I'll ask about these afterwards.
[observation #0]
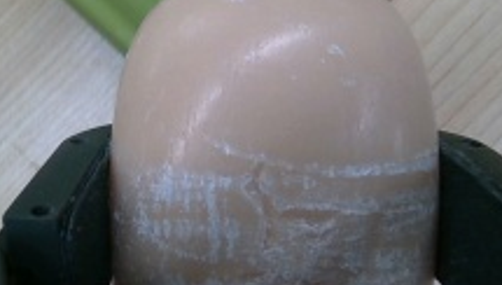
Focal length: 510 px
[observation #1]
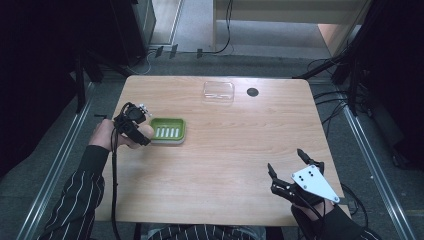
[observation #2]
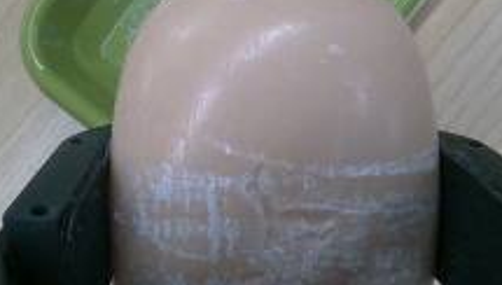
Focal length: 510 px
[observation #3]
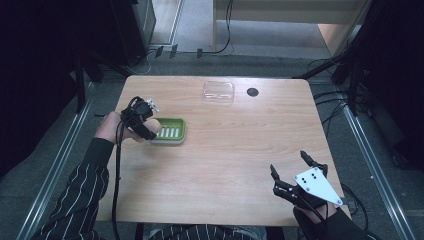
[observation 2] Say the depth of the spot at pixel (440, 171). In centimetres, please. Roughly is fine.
The spot at pixel (440, 171) is at a depth of 9 centimetres.
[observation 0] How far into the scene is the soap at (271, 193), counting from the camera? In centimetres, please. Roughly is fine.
The soap at (271, 193) sits 7 centimetres from the camera.
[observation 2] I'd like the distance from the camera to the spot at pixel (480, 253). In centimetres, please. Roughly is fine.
The spot at pixel (480, 253) has a depth from the camera of 8 centimetres.
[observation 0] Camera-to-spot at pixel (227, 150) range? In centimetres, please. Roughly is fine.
The distance between the lens and the spot at pixel (227, 150) is 7 centimetres.
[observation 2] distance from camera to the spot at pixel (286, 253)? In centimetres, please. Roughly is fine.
Measured from the camera, the spot at pixel (286, 253) is 7 centimetres away.
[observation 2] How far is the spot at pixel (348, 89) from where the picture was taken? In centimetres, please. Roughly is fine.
From where the picture was taken, the spot at pixel (348, 89) is about 7 centimetres away.
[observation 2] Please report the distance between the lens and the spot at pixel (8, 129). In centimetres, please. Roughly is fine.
The spot at pixel (8, 129) has a depth from the camera of 19 centimetres.
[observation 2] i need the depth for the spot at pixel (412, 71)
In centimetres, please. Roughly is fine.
The photo places the spot at pixel (412, 71) at a depth of 8 centimetres.
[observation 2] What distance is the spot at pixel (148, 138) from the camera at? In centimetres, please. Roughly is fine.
The z-distance from the camera to the spot at pixel (148, 138) is 7 centimetres.
